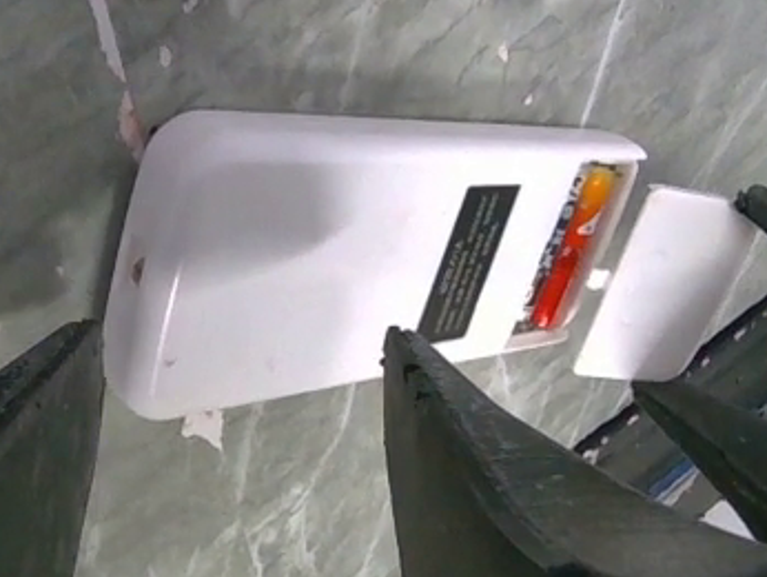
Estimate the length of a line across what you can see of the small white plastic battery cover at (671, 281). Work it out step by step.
True size ~ 4.9 cm
Edge pixels: (627, 378), (712, 195)
Size in the image = sqrt((712 - 627)**2 + (378 - 195)**2) = 202 px
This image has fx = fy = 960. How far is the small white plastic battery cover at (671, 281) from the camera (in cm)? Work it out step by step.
Distance from the camera = focal length * true size / size in the image = 960 * 4.9 / 202 = 23.3 cm
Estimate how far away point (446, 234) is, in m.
0.19
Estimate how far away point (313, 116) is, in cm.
16.8
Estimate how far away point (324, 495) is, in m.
0.24
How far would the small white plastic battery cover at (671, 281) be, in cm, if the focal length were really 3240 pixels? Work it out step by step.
Distance from the camera = focal length * true size / size in the image = 3240 * 4.9 / 202 = 78.6 cm
